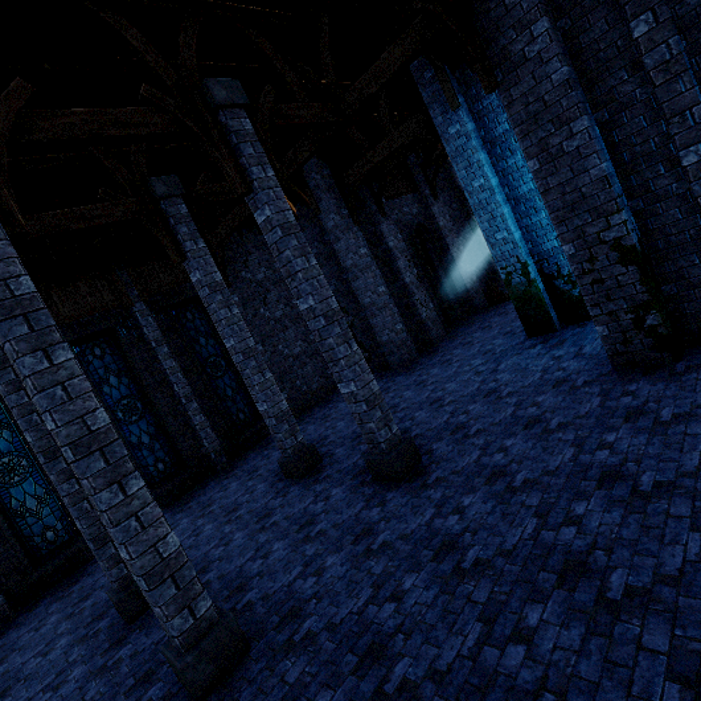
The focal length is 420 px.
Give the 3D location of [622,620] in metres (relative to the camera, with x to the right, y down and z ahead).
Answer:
(2.18, 2.17, 3.50)

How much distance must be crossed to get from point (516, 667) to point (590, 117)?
290 inches

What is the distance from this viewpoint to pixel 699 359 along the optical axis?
6777 mm

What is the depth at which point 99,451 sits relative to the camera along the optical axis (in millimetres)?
4551

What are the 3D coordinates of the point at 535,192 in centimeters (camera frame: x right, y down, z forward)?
(455, -392, 1050)

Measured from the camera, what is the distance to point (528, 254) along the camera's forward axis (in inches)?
437

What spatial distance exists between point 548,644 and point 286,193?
49.3ft

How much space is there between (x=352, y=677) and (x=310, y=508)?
3950 mm

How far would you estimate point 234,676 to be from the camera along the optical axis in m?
4.81

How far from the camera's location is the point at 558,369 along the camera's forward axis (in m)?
8.87

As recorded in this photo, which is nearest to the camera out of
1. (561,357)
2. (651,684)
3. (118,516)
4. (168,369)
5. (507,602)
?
(651,684)

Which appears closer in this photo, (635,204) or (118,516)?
(118,516)

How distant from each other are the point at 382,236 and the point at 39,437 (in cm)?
1246

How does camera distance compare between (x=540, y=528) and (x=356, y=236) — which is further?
(x=356, y=236)

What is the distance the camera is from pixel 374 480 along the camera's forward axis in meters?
7.78

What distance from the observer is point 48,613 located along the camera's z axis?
8.91 m

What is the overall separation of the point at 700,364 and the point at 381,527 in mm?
5448

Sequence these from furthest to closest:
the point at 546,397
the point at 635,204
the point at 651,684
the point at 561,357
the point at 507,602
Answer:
the point at 561,357 > the point at 546,397 > the point at 635,204 > the point at 507,602 > the point at 651,684

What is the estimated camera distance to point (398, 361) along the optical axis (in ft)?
50.3

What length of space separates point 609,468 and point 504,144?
8375 millimetres

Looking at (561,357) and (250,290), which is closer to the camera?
(561,357)

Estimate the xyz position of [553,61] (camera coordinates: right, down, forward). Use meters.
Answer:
(3.05, -4.36, 6.37)

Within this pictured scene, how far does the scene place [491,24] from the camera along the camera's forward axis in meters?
6.67
